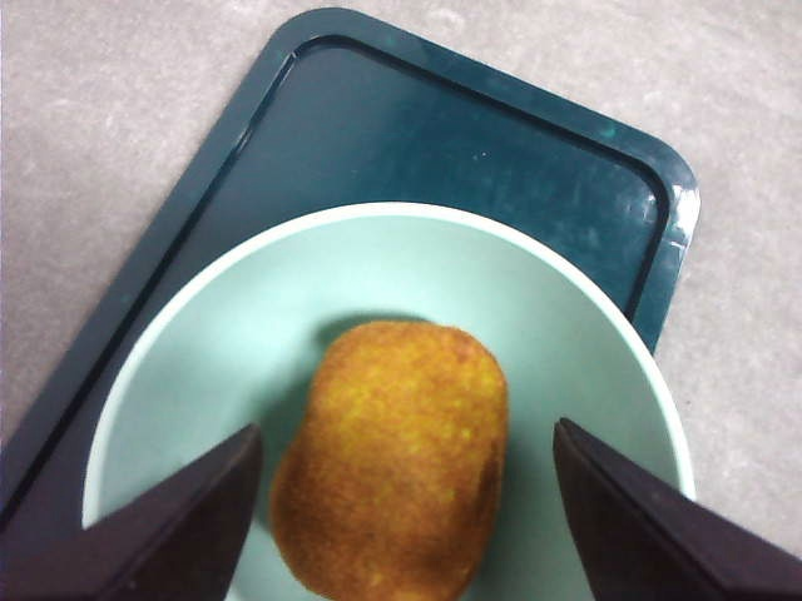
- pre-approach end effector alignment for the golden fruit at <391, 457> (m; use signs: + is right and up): -0.005, -0.005
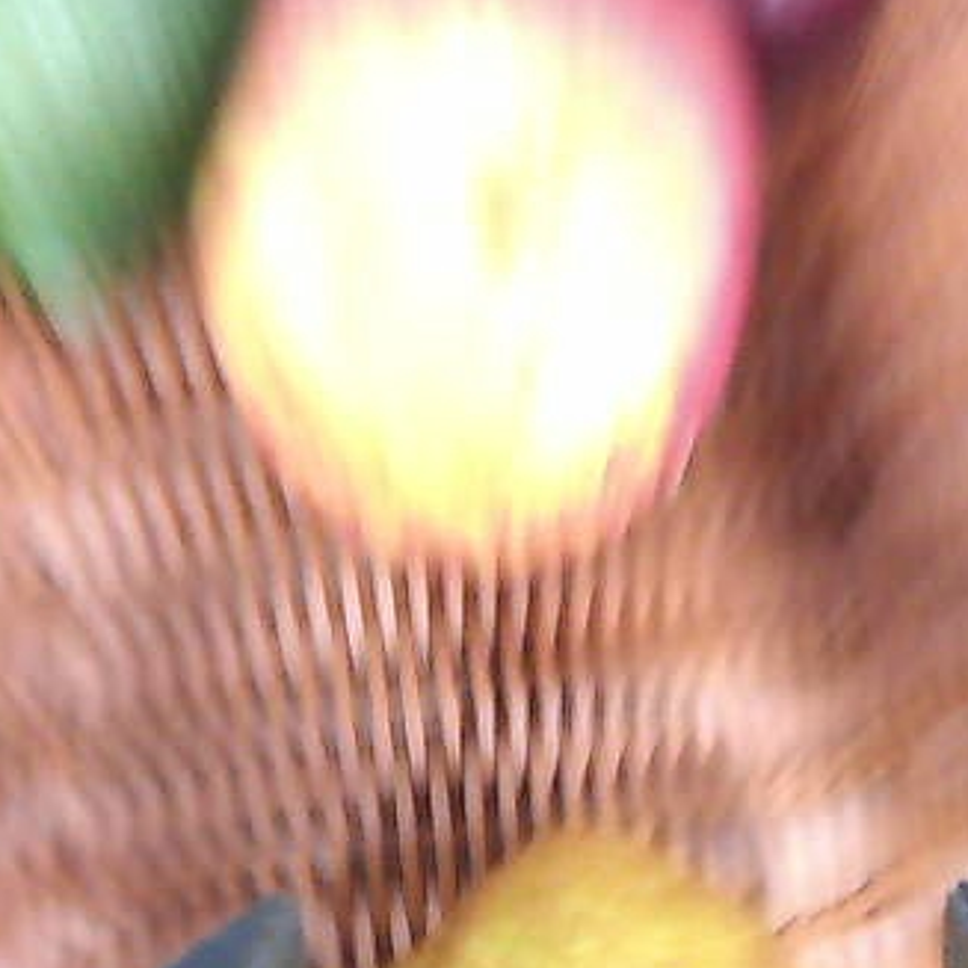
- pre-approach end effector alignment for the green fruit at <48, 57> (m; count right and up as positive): -0.077, 0.076
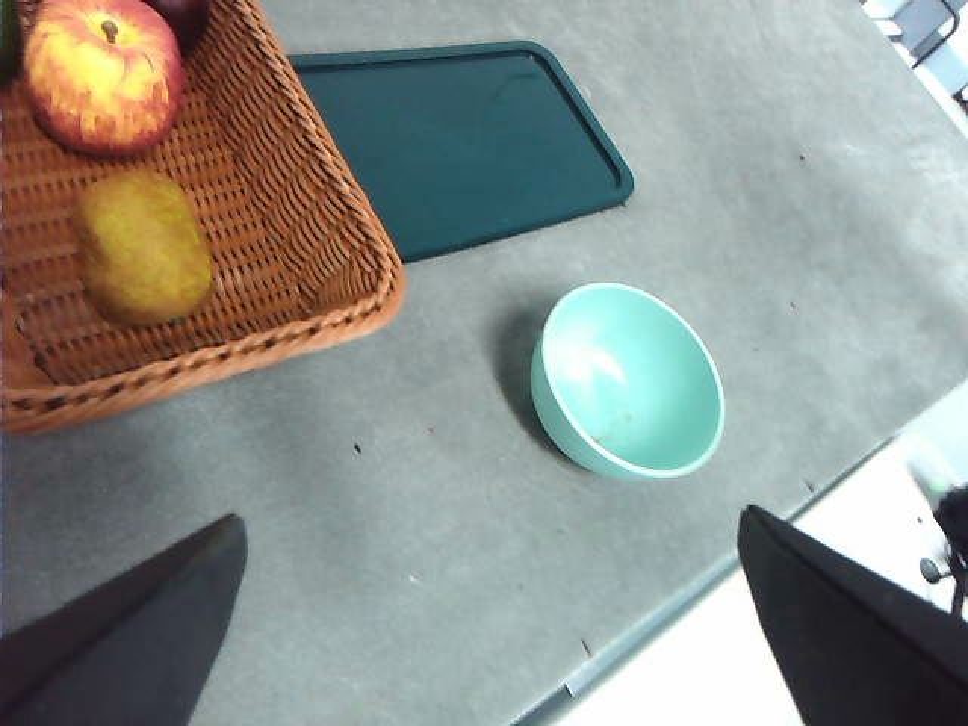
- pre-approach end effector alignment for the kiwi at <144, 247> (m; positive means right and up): -0.154, 0.013
